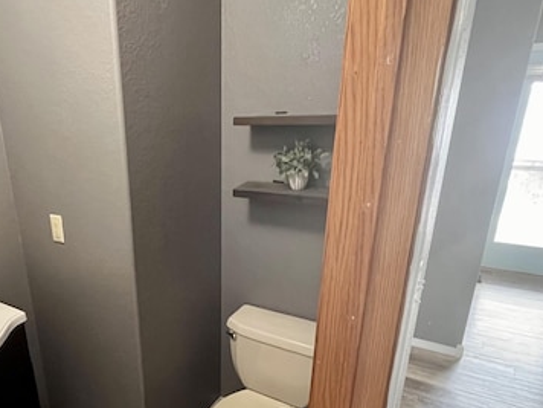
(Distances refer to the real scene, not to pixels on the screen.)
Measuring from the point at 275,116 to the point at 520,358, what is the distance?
7.96ft

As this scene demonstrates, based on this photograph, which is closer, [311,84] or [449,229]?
[311,84]

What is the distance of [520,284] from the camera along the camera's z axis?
162 inches

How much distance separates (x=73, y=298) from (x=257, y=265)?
83 cm

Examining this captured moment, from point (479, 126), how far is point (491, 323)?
165cm

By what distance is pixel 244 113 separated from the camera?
1701 mm

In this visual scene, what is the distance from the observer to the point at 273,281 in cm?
176

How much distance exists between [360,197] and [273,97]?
4.01 ft

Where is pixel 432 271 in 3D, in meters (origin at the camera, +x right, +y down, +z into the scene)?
(0.97, 0.45, 2.68)

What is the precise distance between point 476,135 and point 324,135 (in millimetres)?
1250

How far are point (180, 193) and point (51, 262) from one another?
624 mm

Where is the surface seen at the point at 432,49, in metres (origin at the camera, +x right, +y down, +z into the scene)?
(0.16, -0.16, 0.49)

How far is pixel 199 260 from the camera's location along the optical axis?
5.37 feet

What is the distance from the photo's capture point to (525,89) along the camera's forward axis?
13.6 feet

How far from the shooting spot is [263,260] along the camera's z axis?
69.4 inches

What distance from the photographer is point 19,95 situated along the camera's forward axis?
130 cm

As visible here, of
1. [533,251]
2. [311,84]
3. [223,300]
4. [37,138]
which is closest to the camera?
[37,138]

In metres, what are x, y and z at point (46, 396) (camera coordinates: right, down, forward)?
(-1.11, 0.95, 1.59)

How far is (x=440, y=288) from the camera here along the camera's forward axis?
106 inches

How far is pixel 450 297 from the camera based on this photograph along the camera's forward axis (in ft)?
8.79

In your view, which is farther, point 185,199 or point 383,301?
point 185,199

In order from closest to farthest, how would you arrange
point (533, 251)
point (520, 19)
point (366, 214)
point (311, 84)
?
point (366, 214) → point (311, 84) → point (520, 19) → point (533, 251)

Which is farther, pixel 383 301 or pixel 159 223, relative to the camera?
pixel 159 223
